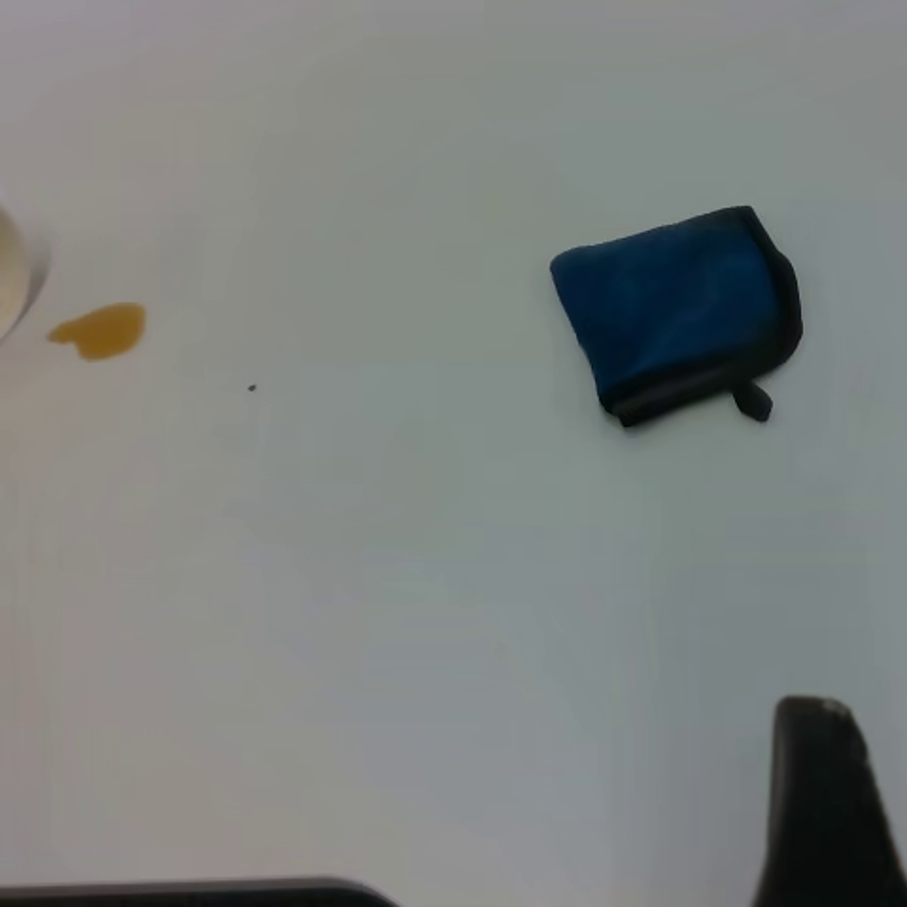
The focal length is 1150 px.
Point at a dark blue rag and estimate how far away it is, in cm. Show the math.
Position in the image: (683, 310)
Edge pixels: (589, 355), (797, 301)
Span in the image = √((797 − 589)² + (355 − 301)²) = 215 px
Physical span ≈ 11.0 cm
Depth = focal length × physical span / span in the image = 1150 × 11.0 / 215 = 58.8 cm
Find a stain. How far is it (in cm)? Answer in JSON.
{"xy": [106, 331], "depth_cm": 60.5}
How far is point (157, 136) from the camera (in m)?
0.682
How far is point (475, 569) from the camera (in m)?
0.521
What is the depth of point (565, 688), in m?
0.489
